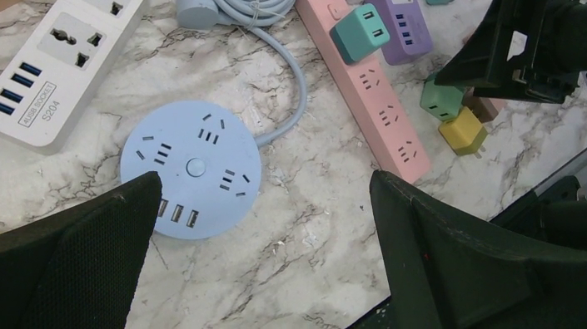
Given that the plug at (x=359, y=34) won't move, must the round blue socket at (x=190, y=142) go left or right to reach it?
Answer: right
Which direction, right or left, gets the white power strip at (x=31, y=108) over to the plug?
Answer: right
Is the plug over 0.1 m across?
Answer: no
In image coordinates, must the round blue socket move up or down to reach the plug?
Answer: up
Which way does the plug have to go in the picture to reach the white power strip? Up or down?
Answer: down
